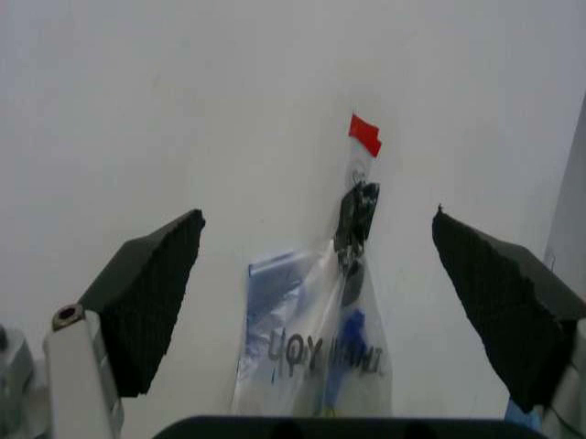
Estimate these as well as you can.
sensor-to-spot at pixel (341, 133) distance ... 43.3 cm
which nearer the spot at pixel (186, 396) or the spot at pixel (422, 250) ... the spot at pixel (186, 396)
depth at the spot at pixel (256, 57) ... 37.6 cm
distance the spot at pixel (256, 57) to the spot at pixel (353, 148) ... 17.0 cm
distance camera to the spot at pixel (353, 148) ... 44.4 cm
the spot at pixel (422, 250) ↔ the spot at pixel (447, 376) distance ... 20.8 cm
the spot at pixel (336, 390) camera depth ... 44.8 cm
measured distance the spot at pixel (336, 390) to the spot at pixel (341, 133) ... 28.9 cm
